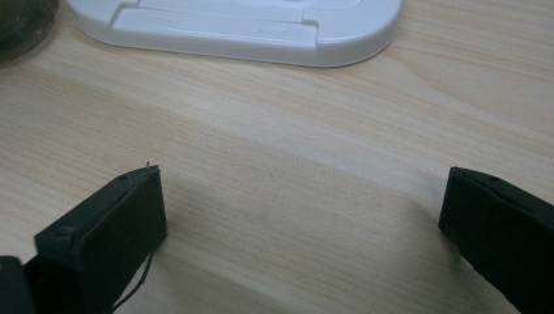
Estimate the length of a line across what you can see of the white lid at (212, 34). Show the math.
Physical size ≈ 14.6 cm
Edge pixels: (88, 34), (395, 34)
Size in the image = 395 − 88 = 307 px
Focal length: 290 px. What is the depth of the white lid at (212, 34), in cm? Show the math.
Depth = focal length × physical size / size in the image = 290 × 14.6 / 307 = 13.8 cm
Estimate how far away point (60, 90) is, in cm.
12.5
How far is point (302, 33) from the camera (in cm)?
12.5
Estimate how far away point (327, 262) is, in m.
0.092
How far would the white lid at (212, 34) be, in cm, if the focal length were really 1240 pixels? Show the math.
Depth = focal length × physical size / size in the image = 1240 × 14.6 / 307 = 59.0 cm
